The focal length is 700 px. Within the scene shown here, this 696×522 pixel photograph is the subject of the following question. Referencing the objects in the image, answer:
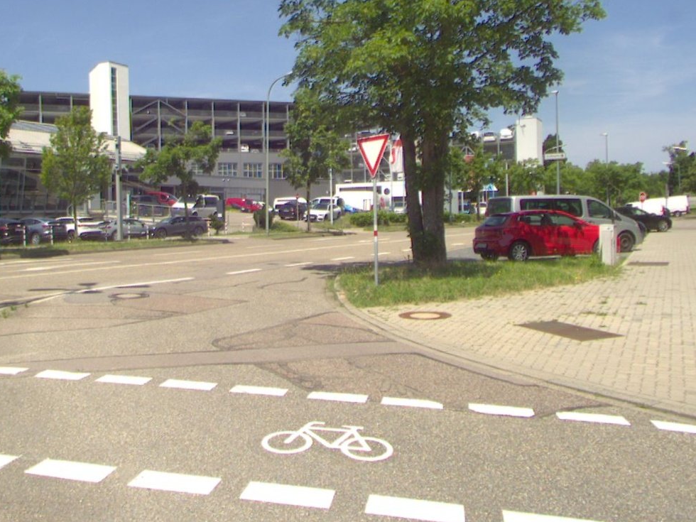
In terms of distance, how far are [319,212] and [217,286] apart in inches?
1724

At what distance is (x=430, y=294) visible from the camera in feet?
41.7

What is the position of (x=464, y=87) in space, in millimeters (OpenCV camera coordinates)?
(2168, -3189, 13679)

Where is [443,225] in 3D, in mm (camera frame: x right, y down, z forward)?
(2062, -782, 16148)

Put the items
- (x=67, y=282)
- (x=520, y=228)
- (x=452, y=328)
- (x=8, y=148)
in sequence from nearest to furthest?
(x=452, y=328)
(x=67, y=282)
(x=520, y=228)
(x=8, y=148)

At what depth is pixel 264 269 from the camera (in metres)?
20.2

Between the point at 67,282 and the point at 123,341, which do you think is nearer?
the point at 123,341

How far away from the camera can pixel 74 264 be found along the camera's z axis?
21.4 metres

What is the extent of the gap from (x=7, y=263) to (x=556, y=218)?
1696 centimetres

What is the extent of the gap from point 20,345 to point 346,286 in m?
7.41

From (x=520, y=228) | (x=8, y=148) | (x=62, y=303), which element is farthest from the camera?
(x=8, y=148)

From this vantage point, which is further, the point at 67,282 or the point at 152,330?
the point at 67,282

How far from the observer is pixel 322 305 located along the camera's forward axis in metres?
12.6

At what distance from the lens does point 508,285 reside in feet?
44.5

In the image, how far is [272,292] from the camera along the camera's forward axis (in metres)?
14.4

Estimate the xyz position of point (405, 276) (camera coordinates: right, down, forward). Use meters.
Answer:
(1.12, 0.30, 14.79)

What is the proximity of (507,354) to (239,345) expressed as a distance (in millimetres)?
3087

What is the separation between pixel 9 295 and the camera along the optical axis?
517 inches

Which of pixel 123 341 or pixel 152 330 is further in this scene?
pixel 152 330

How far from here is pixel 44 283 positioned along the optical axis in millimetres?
15683

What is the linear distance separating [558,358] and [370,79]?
9.81 m

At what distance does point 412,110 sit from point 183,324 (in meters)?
6.33

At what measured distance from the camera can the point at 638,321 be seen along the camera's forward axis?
10.3 meters
